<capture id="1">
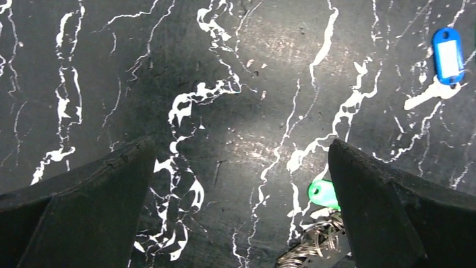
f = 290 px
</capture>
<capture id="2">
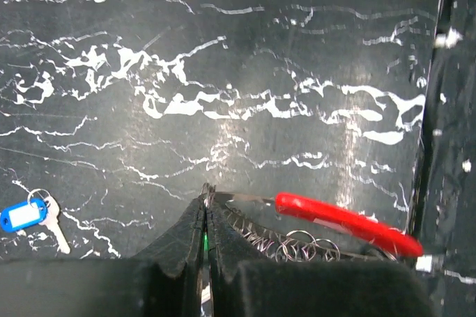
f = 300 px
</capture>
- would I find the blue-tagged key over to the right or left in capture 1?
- right
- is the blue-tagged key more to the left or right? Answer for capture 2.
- left
